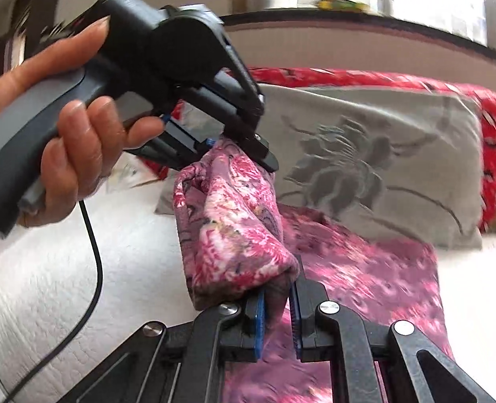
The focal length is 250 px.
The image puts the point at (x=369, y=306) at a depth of 21.4 cm.
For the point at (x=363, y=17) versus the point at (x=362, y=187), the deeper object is the point at (x=363, y=17).
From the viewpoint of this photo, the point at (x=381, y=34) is 49.8 cm away.
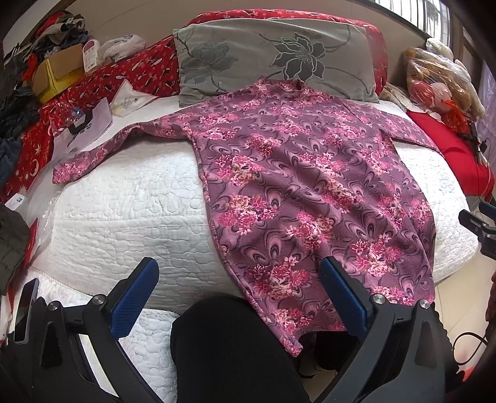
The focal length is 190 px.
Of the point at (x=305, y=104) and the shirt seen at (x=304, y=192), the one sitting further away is the point at (x=305, y=104).
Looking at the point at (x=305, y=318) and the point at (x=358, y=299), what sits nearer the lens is the point at (x=358, y=299).
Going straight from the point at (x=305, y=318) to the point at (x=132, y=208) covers 29.1 cm.
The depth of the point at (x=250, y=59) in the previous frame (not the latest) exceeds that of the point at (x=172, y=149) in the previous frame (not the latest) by 46.4 cm.
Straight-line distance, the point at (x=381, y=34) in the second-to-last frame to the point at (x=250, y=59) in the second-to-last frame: 40.1 cm.
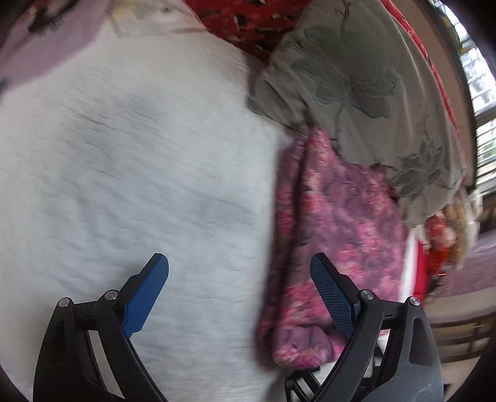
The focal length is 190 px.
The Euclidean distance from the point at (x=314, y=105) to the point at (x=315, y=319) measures 23.1 cm.
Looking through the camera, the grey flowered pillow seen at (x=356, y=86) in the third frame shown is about 18.0 cm away.
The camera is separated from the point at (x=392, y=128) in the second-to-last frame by 37.2 cm.
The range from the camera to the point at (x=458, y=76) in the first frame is 45.2 cm.
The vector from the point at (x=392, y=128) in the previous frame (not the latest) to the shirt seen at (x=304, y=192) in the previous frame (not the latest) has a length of 40.5 cm.
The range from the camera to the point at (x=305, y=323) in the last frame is 13.0 cm.
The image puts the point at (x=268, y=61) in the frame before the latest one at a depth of 38.7 cm.
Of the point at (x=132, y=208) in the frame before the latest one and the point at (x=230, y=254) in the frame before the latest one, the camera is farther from the point at (x=132, y=208) in the frame before the latest one.
